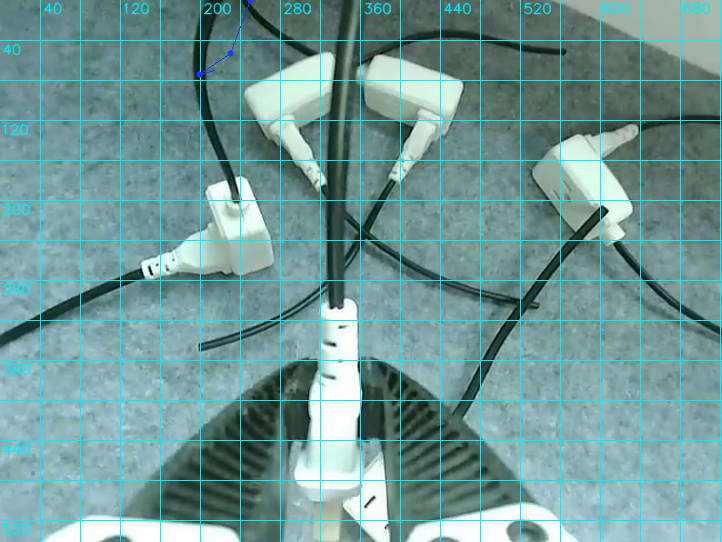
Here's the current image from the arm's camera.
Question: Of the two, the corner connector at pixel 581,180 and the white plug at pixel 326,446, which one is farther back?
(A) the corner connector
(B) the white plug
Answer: (A) the corner connector

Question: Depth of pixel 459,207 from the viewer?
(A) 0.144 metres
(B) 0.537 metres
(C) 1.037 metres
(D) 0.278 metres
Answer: (D) 0.278 metres

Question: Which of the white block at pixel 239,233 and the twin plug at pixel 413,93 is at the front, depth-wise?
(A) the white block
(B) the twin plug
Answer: (A) the white block

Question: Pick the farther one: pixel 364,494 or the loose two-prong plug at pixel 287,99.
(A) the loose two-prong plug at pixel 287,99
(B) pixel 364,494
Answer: (A) the loose two-prong plug at pixel 287,99

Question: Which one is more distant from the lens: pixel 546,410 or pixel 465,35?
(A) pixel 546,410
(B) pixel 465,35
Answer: (B) pixel 465,35

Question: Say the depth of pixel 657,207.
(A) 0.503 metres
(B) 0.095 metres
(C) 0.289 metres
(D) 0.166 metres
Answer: (C) 0.289 metres

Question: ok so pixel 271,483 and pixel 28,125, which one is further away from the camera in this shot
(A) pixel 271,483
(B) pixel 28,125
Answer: (B) pixel 28,125

